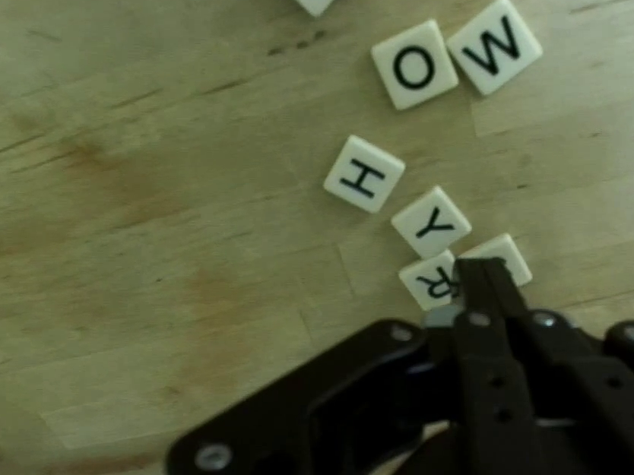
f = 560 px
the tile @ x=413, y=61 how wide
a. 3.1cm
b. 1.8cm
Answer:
b
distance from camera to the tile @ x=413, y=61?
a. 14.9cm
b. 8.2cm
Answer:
a
